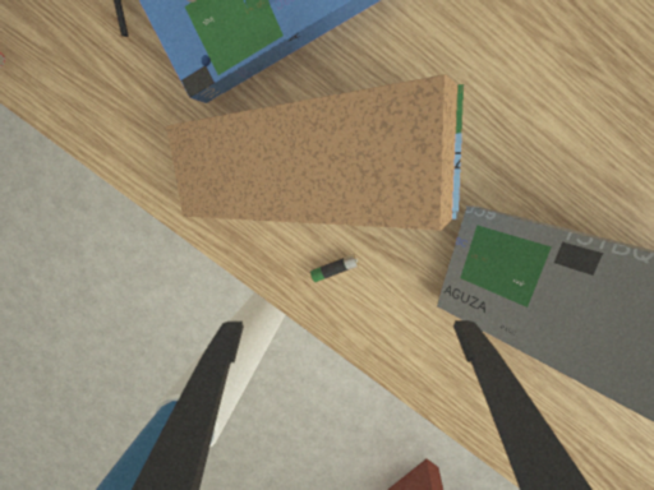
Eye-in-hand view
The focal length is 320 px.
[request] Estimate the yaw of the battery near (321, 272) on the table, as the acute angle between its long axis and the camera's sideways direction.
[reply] 24 degrees
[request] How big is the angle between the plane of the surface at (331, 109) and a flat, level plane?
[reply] 23 degrees
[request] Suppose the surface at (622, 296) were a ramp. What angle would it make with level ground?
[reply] 43 degrees
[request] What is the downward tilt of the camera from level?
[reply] 73 degrees
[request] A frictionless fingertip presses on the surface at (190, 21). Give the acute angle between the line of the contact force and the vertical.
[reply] 0 degrees
